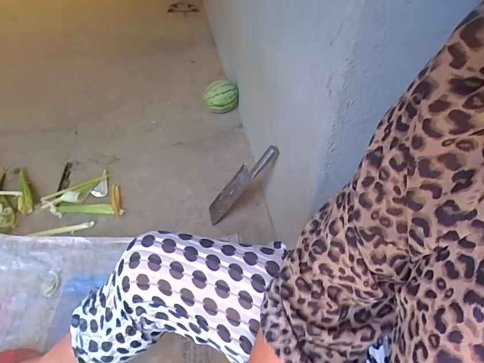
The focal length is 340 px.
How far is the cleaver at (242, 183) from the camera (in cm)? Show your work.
Edge pixels: (275, 145), (210, 216)
Real span ≈ 28.9 cm
Span in the image = sqrt((275 - 210)^2 + (216 - 145)^2) = 96 px
Distance = focal length * real span / span in the image = 340 * 28.9 / 96 = 102.4 cm
